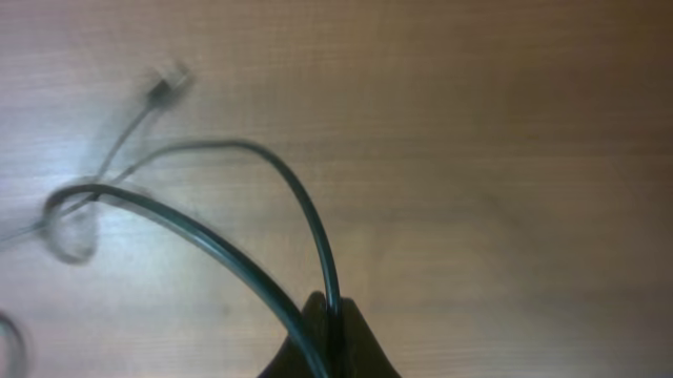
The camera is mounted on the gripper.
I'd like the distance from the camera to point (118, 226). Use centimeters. 22.8 cm
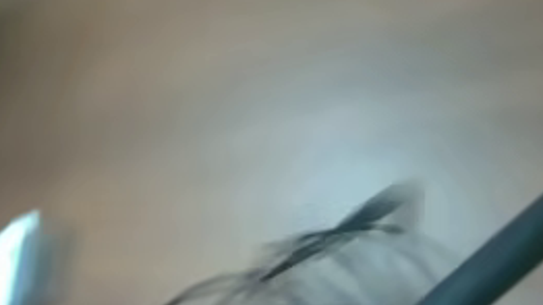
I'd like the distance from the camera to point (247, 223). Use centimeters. 52.6 cm
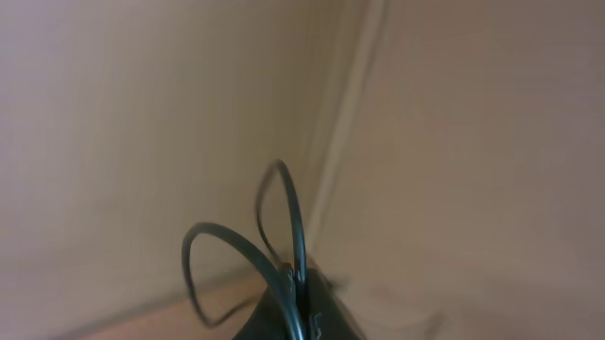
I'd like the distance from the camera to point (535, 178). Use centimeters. 27.2 cm
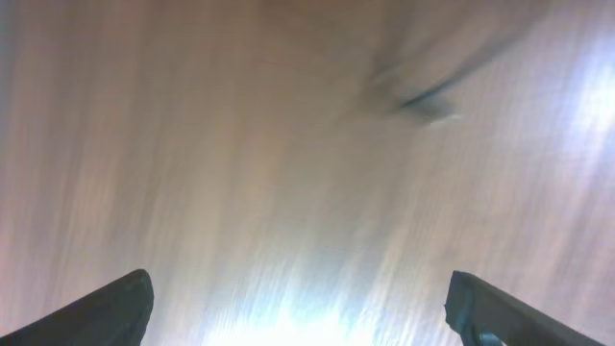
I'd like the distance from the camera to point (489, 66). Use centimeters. 25.4 cm
